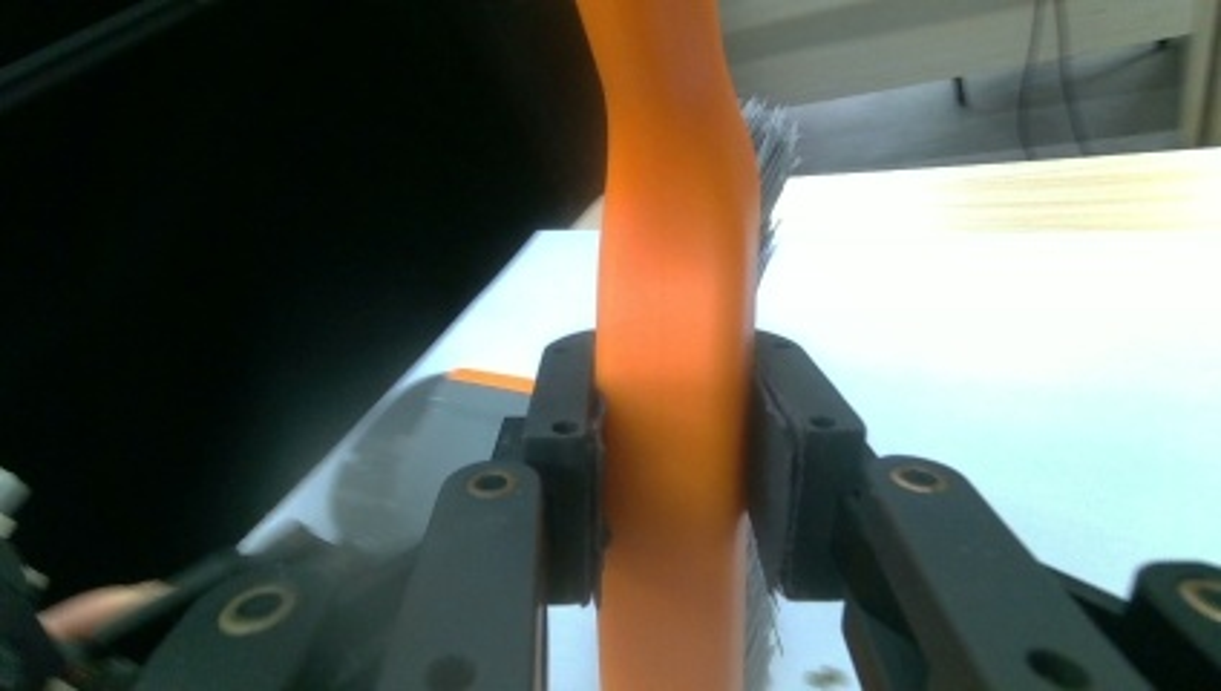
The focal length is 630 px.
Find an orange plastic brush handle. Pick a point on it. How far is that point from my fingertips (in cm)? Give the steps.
Where the fingertips would meet: pixel (658, 380), depth ≈ 11.2 cm
Orange plastic brush handle: pixel (681, 223), depth ≈ 8.3 cm
Forward = object depth - fingertip depth = 8.3 - 11.2 = -2.9 cm
Right of the fingertips ≈ 0.1 cm
Down from the fingertips ≈ -2.3 cm
Straight-line distance = √(forward² + right² + down²) = √((-2.9)² + 0.1² + (-2.3)²) = 3.7 cm
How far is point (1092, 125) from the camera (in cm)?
127.4
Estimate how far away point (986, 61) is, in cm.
119.7
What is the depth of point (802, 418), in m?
0.076
